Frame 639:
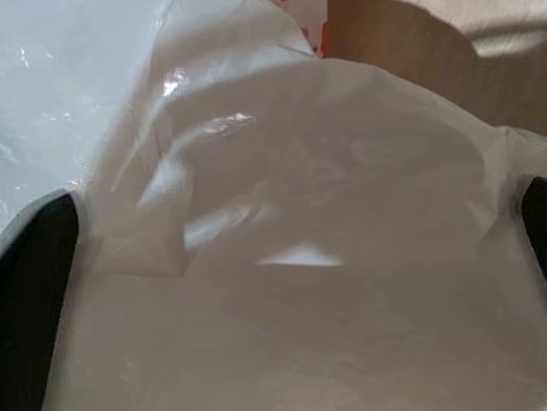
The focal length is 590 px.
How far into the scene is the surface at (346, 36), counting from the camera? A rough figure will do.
27 cm
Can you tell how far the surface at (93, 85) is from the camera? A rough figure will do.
15 cm
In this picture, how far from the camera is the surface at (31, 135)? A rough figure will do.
16 cm
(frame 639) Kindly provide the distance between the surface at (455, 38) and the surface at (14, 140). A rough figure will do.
17 cm
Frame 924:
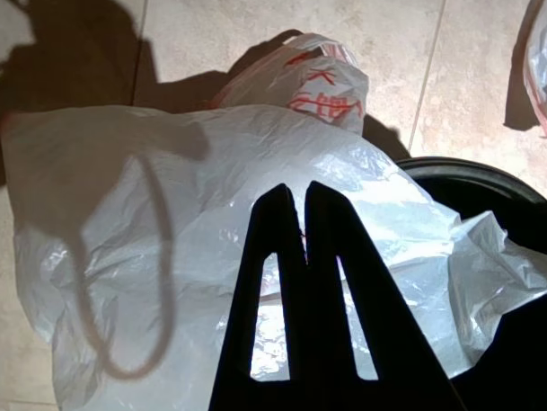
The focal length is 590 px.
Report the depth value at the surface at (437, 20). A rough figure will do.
63 cm
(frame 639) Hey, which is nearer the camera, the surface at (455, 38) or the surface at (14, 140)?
the surface at (14, 140)
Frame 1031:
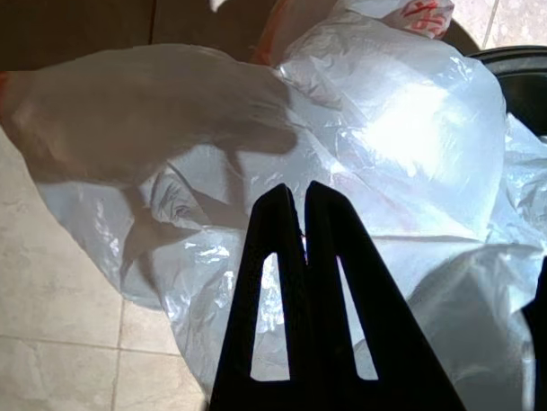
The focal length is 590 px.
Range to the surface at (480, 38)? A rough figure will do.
55 cm
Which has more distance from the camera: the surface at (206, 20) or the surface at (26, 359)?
the surface at (26, 359)
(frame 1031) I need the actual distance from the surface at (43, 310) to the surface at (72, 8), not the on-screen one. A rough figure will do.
30 cm
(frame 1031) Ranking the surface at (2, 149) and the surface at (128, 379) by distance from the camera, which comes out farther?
the surface at (128, 379)
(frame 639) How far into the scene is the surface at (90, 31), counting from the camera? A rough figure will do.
15 cm
